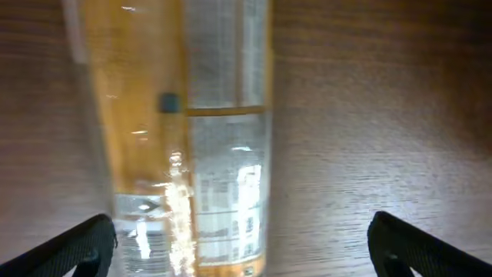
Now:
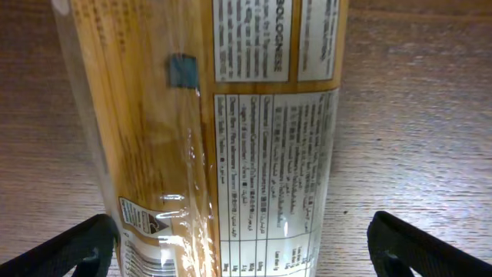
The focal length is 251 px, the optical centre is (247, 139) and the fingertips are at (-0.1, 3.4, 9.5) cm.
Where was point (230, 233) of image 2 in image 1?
[202, 208]
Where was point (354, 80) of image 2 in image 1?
[285, 102]
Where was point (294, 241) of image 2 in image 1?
[247, 213]
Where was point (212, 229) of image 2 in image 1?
[190, 205]
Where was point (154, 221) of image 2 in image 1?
[148, 204]
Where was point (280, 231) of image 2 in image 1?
[237, 206]
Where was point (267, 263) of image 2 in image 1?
[229, 230]
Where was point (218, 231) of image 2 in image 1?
[194, 207]
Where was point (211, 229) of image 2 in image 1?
[190, 205]
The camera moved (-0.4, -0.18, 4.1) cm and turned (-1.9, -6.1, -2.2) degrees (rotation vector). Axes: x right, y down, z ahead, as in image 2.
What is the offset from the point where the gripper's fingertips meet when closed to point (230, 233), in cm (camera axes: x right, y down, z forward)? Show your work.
In image 1: (202, 208)
Lens distortion: small
Corrected for the turn = (202, 208) rotated by (1.9, 6.1, 2.2) degrees = (227, 197)
Parallax in y = 197 − 233 = -36 px
Pixels from centre = 197 − 139 = 58 px
Depth = (focal length × move down − pixels from centre × move ahead) / parallax = (251 × (-0.18) − 58 × 4.1) / (-36) = (-45.18 − 237.8) / (-36) = -282.98 / (-36) = 7.9 cm
Right of the camera = (x − centre x) × depth / focal length = (230 − 247) × 7.9 / 251 = -0.5 cm
Down from the camera = (y − centre y) × depth / focal length = (233 − 139) × 7.9 / 251 = 3.0 cm
Offset = (right, down, depth) − fingertips = (-0.5, 3.0, 7.9) − (-0.1, 3.4, 9.5) = (-0.4, -0.4, -1.6) cm
Is that point where the fingertips would close? maybe
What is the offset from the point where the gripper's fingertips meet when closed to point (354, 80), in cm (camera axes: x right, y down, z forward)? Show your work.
In image 1: (285, 102)
Lens distortion: small
Corrected for the turn = (285, 102) rotated by (1.9, 6.1, 2.2) degrees = (315, 95)
Parallax in x = 315 − 354 = -39 px
Pixels from centre = 315 − 247 = 68 px
Depth = (focal length × move right − pixels from centre × move ahead) / parallax = (251 × (-0.4) − 68 × 4.1) / (-39) = (-100.4 − 278.8) / (-39) = -379.2 / (-39) = 9.7 cm
Right of the camera = (x − centre x) × depth / focal length = (354 − 247) × 9.7 / 251 = 4.1 cm
Down from the camera = (y − centre y) × depth / focal length = (80 − 139) × 9.7 / 251 = -2.3 cm
Offset = (right, down, depth) − fingertips = (4.1, -2.3, 9.7) − (-0.1, 3.4, 9.5) = (4.2, -5.7, 0.2) cm
Is that point where the fingertips would close? no
